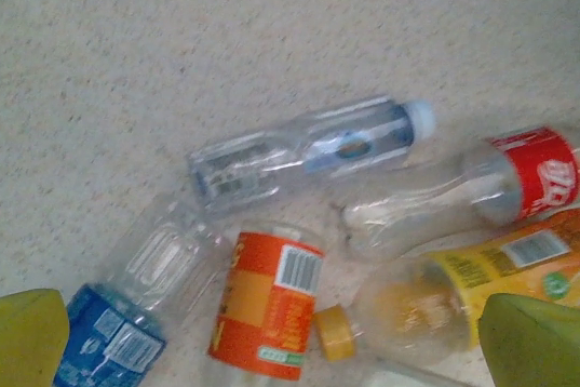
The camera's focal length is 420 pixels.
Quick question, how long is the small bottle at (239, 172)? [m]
0.177 metres
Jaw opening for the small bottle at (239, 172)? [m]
0.049 metres
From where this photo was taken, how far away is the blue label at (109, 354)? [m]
0.227 metres
